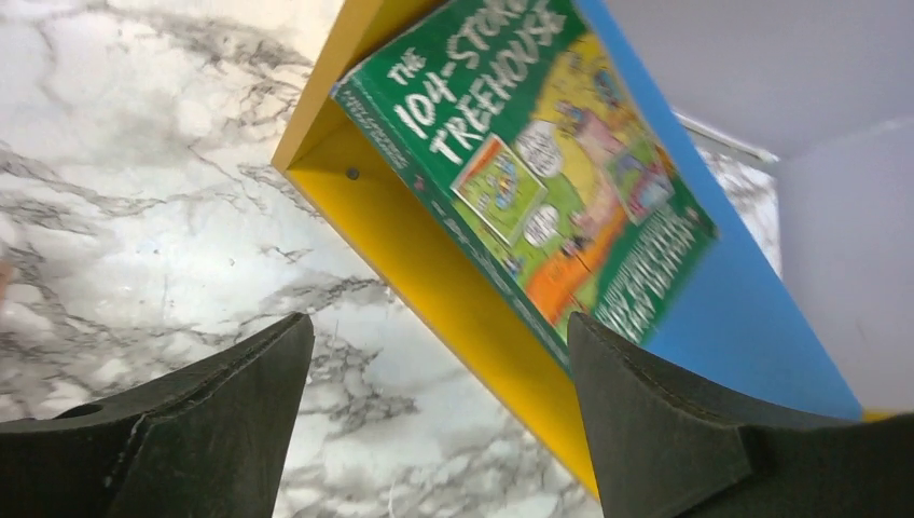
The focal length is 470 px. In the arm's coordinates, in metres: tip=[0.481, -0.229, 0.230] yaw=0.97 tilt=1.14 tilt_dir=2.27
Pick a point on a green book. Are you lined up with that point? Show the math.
Green book: pixel (489, 105)
Spot straight below the gripper: (300, 341)
Gap right in the picture: about 0.044 m
Gap up in the picture: about 0.105 m
Picture right, in the arm's axes = (cos(yaw), sin(yaw)) = (cos(0.97), sin(0.97)) = (0.565, 0.825)
Picture up, in the arm's axes = (-sin(yaw), cos(yaw)) = (-0.825, 0.565)
Move = gap right * picture right + gap up * picture up = 0.044 * (0.565, 0.825) + 0.105 * (-0.825, 0.565) = (-0.062, 0.096) m
Target = tip + move = (0.481, -0.229) + (-0.062, 0.096) = (0.419, -0.133) m
Distance to move = sqrt((-0.062)^2 + 0.096^2) = 0.114 m
Lined up (within 0.02 m)? 0.114 >= 0.02, so no
